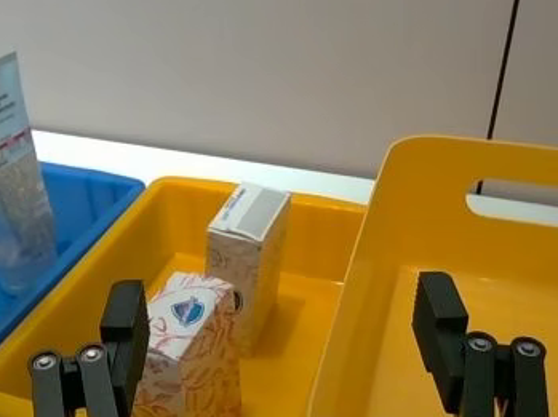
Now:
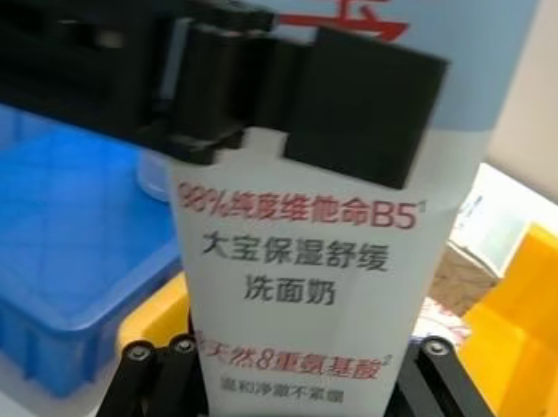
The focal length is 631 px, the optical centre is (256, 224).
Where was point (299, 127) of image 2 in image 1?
moved
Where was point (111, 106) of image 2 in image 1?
moved
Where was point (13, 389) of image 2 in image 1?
out of view
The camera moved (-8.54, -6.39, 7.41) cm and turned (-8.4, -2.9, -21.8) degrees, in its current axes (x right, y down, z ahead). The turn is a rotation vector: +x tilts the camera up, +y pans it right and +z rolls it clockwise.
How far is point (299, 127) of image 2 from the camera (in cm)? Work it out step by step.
In image 1: it moved, so can't triangulate
Estimated depth ≈ 8.9 cm
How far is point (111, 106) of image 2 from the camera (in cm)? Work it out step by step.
In image 1: it moved, so can't triangulate
Estimated depth ≈ 8.3 cm
